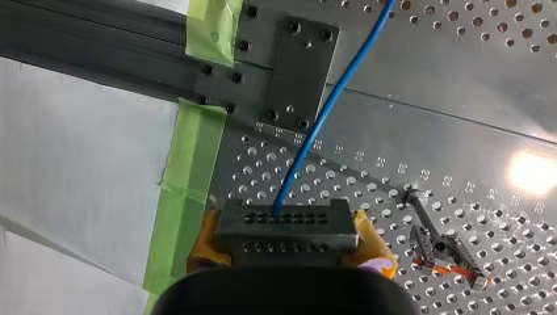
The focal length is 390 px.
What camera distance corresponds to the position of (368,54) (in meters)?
0.35

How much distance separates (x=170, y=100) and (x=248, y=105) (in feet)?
0.27

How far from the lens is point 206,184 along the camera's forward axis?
404 millimetres

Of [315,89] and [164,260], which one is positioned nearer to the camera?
[315,89]

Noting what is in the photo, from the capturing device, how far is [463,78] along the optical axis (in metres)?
0.34

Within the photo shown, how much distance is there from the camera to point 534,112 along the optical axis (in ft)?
1.09

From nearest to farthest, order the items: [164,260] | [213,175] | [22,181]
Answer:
1. [213,175]
2. [164,260]
3. [22,181]

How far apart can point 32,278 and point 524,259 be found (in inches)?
20.99

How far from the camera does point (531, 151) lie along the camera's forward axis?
0.34 m

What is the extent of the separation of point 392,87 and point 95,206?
33.6 cm

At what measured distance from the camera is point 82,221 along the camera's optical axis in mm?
446

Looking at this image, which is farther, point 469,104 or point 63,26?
point 63,26

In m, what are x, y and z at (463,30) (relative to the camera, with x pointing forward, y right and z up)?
(0.336, 0.155, 0.117)

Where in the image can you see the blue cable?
[326, 112]

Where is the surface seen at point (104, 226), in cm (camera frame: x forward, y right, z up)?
(43.9, -19.4, -6.4)

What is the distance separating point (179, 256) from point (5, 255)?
0.23m

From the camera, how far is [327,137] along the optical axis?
0.37m

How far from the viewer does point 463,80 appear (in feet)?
1.12

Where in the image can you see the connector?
(285, 222)
